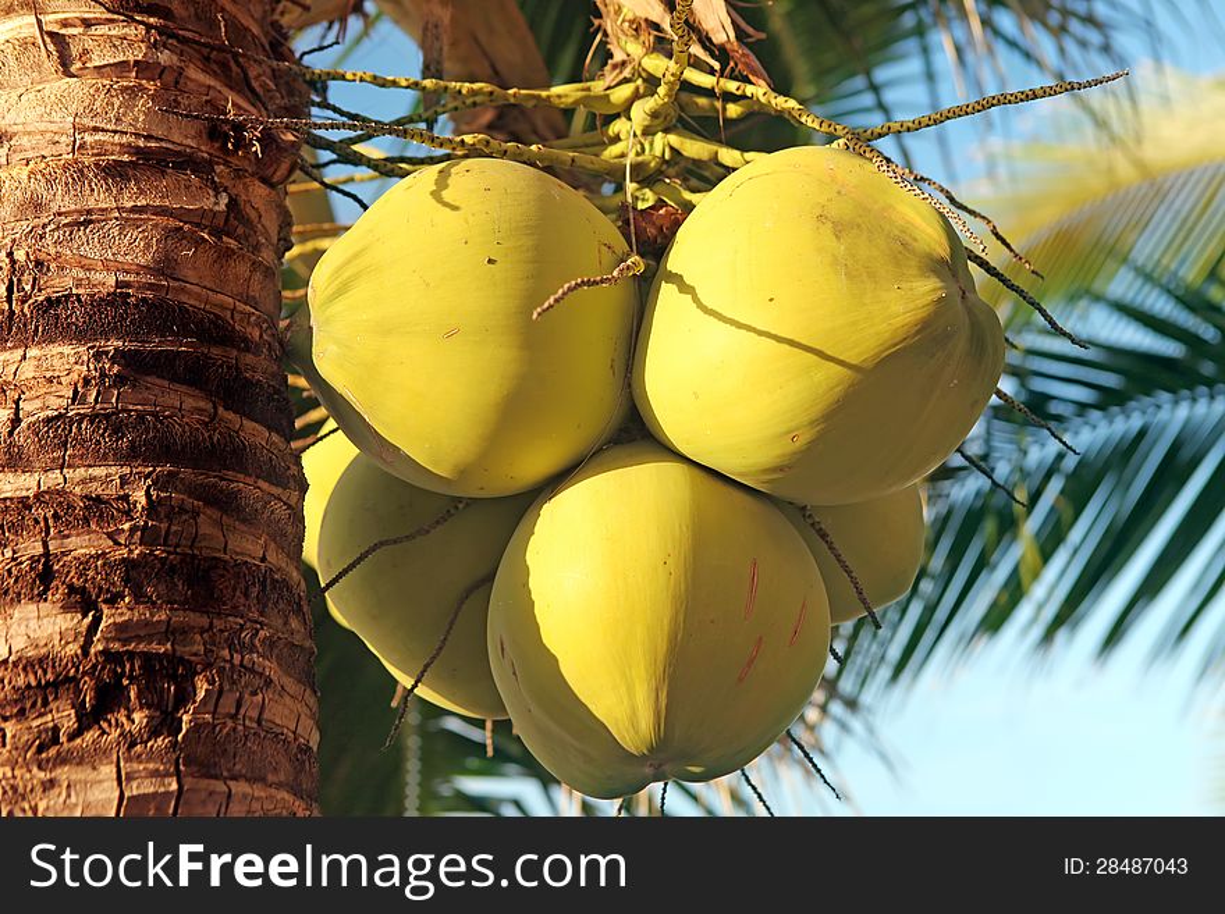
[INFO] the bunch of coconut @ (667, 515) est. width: 44 centimetres
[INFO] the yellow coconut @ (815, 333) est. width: 21 centimetres
